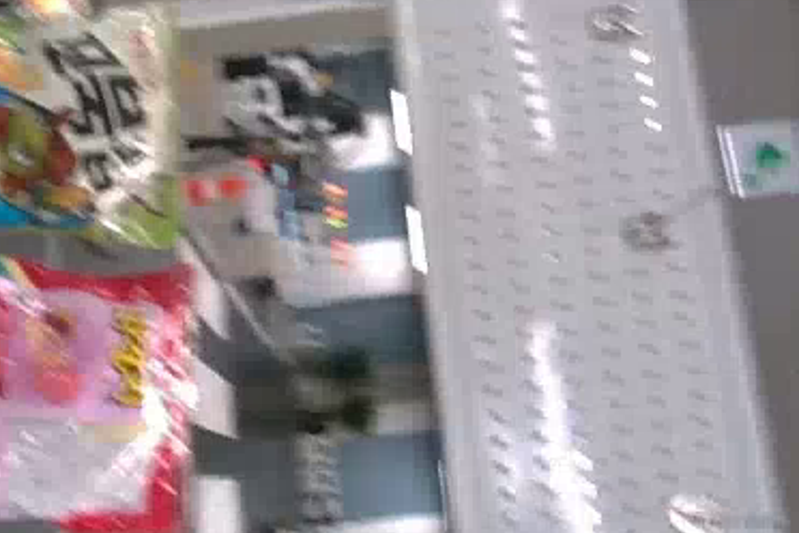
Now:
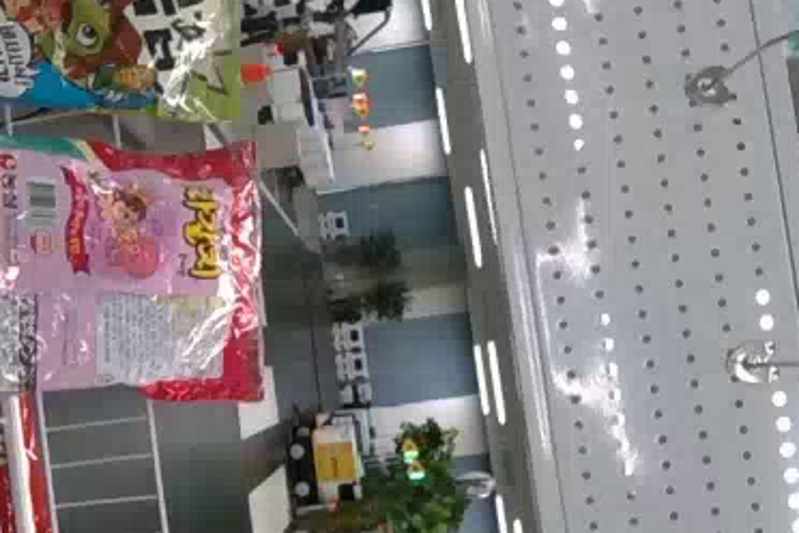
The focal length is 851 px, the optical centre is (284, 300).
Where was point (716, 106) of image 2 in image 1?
[656, 252]
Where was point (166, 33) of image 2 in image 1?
[104, 155]
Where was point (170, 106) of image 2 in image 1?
[106, 228]
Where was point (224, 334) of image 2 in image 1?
[146, 464]
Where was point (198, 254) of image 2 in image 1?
[124, 381]
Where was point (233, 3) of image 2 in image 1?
[180, 126]
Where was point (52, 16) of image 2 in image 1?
out of view
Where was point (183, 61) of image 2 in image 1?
[121, 183]
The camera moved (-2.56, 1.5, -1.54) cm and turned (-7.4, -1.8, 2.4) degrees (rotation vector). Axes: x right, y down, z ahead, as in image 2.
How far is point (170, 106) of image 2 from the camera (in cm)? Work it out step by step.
Same point in image 1: (106, 228)
Lens distortion: small
With the camera's turn undone = (106, 228) rotated by (7.4, 1.8, -2.4) degrees = (125, 123)
Parallax in x = 125 − 170 = -45 px
Pixels from centre = 125 − 284 = -159 px
Depth = (focal length × move right − pixels from centre × move ahead) / parallax = (851 × (-2.56) − (-159) × (-1.54)) / (-45) = (-2178.56 − 244.86) / (-45) = -2423.42 / (-45) = 53.9 cm
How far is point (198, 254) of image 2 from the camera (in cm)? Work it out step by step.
Same point in image 1: (124, 381)
Lens distortion: small
With the camera's turn undone = (124, 381) rotated by (7.4, 1.8, -2.4) degrees = (153, 277)
Parallax in x = 153 − 198 = -45 px
Pixels from centre = 153 − 284 = -131 px
Depth = (focal length × move right − pixels from centre × move ahead) / parallax = (851 × (-2.56) − (-131) × (-1.54)) / (-45) = (-2178.56 − 201.74) / (-45) = -2380.3 / (-45) = 52.9 cm
